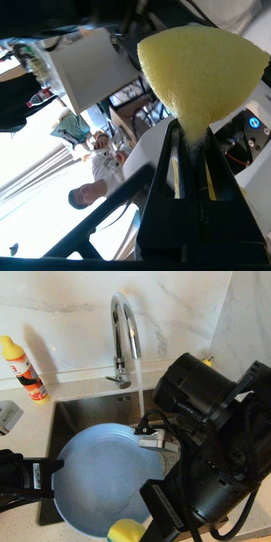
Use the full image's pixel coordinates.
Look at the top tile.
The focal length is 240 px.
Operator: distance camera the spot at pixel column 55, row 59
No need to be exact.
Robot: About 129 centimeters
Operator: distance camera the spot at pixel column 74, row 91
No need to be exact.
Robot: About 168 centimeters
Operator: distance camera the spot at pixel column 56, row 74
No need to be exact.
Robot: About 139 centimeters
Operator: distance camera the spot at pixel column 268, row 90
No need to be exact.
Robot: About 33 centimeters
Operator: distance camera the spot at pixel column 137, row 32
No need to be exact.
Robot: About 46 centimeters
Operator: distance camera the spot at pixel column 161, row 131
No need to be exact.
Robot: About 22 centimeters
